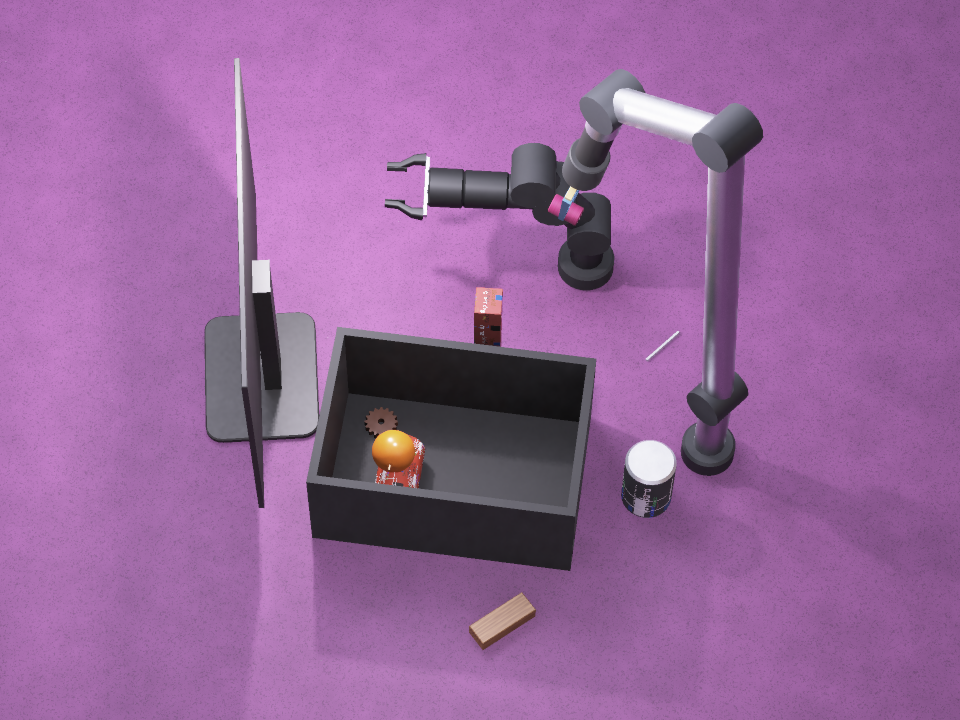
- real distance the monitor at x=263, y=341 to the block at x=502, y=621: 54 cm
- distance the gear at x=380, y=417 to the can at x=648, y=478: 43 cm
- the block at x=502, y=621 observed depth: 351 cm
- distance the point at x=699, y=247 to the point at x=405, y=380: 54 cm
